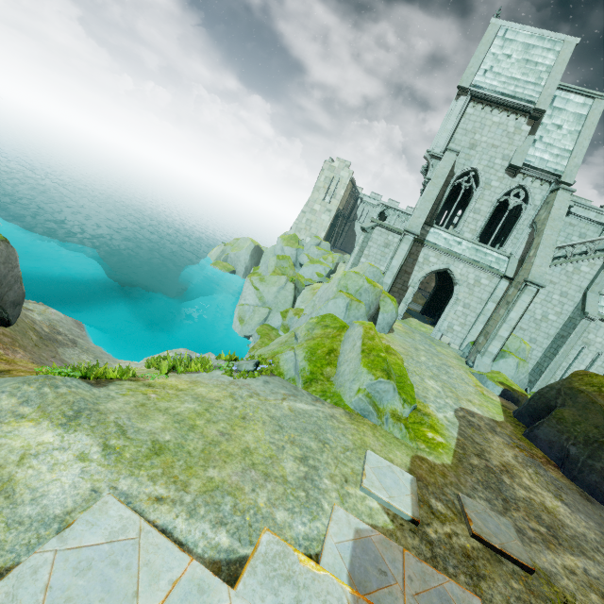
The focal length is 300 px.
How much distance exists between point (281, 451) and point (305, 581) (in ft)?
6.65

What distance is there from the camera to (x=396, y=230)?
22641 millimetres

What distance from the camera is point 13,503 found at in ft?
9.97

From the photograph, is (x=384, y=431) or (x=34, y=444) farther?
(x=384, y=431)

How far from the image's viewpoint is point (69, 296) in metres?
24.6

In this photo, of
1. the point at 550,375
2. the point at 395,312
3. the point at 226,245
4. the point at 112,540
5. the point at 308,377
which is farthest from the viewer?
the point at 226,245

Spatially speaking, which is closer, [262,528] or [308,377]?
[262,528]

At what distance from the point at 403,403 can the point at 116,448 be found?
6.63 metres

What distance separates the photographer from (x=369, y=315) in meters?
14.6

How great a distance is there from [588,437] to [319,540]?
10573 mm

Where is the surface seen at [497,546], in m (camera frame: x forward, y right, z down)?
(5.02, 3.26, 4.07)

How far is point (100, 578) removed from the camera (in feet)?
8.64

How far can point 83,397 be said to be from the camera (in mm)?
4598

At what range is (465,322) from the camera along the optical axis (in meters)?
21.2

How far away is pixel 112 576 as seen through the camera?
2684 mm

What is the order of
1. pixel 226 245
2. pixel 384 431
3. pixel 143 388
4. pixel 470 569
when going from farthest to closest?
1. pixel 226 245
2. pixel 384 431
3. pixel 143 388
4. pixel 470 569

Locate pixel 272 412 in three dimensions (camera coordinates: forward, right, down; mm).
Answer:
(6137, -604, 2253)

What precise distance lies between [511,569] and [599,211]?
2602cm

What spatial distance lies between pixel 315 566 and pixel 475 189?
2349cm

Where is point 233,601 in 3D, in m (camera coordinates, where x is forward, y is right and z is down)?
(2.84, -0.64, 2.82)

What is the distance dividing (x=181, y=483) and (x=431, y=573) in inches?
141

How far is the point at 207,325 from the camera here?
95.1 feet
